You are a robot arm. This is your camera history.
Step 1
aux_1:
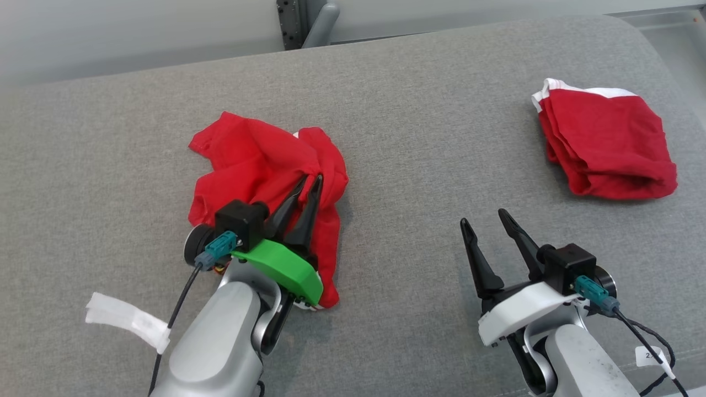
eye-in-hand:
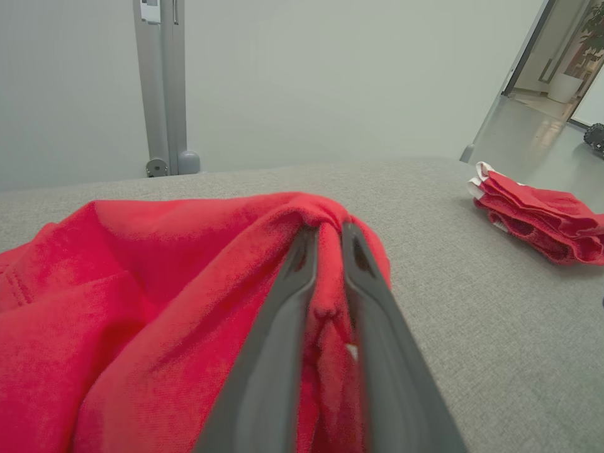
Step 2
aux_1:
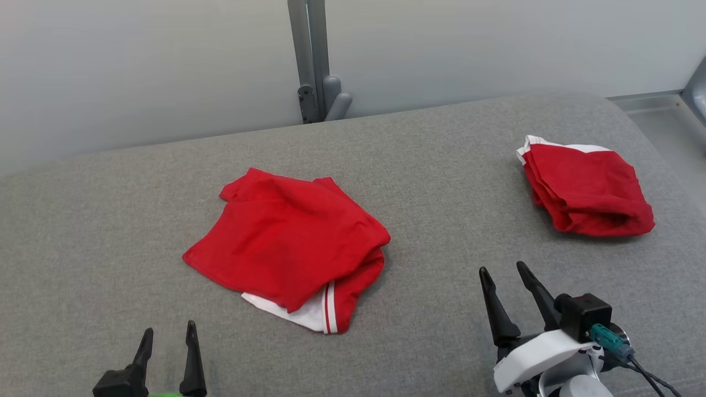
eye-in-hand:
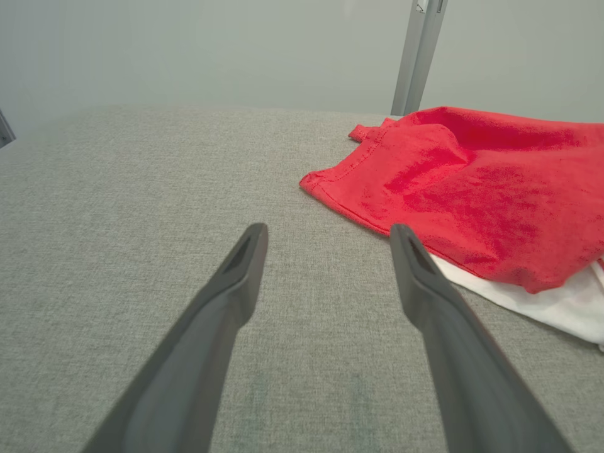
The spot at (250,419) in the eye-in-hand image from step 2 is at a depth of 5.4 inches.
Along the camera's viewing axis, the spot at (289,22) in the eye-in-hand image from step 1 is 20.1 inches out.
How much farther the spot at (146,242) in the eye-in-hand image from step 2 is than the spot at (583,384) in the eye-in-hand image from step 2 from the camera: 2.3 inches.
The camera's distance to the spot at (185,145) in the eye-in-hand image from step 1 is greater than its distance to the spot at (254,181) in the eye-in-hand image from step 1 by 10.7 inches.
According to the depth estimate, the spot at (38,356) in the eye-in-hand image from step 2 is 6.0 inches from the camera.
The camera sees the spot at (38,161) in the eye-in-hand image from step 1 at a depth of 19.9 inches.
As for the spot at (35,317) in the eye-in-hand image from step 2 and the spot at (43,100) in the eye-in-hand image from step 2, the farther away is the spot at (43,100) in the eye-in-hand image from step 2.
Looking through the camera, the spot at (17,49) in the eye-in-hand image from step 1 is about 15.9 inches away.
